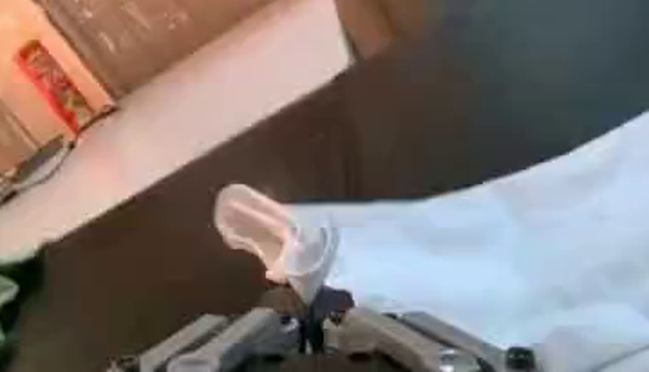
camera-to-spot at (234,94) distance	0.857 meters.
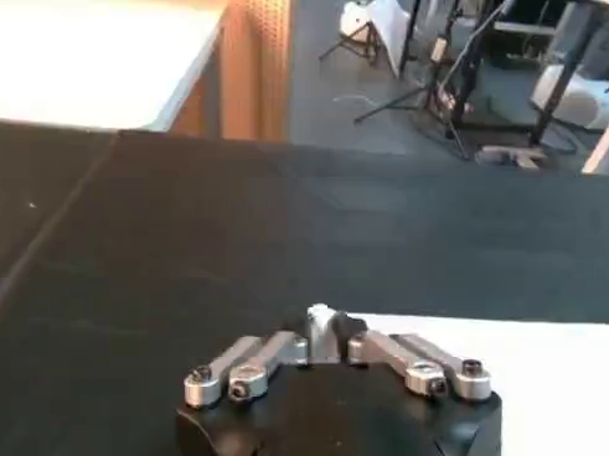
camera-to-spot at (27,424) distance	0.184 meters.
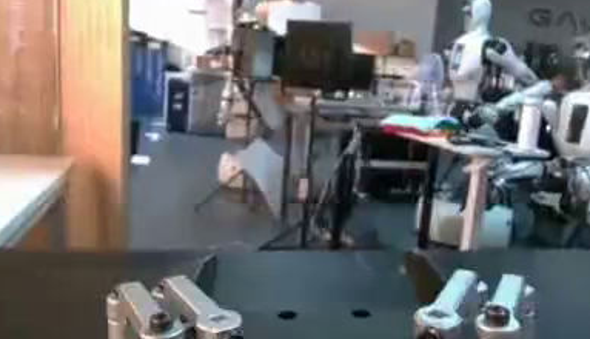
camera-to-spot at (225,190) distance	3.939 meters.
